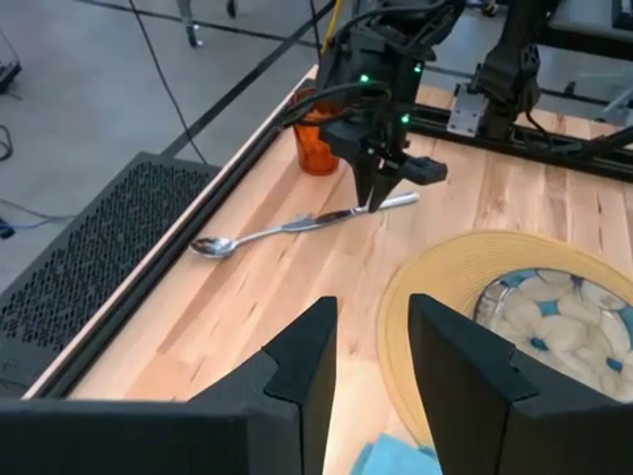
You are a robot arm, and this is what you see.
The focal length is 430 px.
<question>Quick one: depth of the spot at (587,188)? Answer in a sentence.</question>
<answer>It's 0.674 m away.</answer>
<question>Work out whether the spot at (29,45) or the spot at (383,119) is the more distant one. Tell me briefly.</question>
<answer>The spot at (29,45).</answer>
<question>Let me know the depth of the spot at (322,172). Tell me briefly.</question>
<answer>Approximately 0.693 m.</answer>
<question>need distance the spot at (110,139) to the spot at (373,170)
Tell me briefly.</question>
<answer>Around 1.985 m, point to point.</answer>
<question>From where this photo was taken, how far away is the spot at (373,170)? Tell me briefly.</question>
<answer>0.537 m.</answer>
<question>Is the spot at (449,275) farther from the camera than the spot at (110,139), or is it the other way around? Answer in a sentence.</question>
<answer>It's the spot at (110,139).</answer>
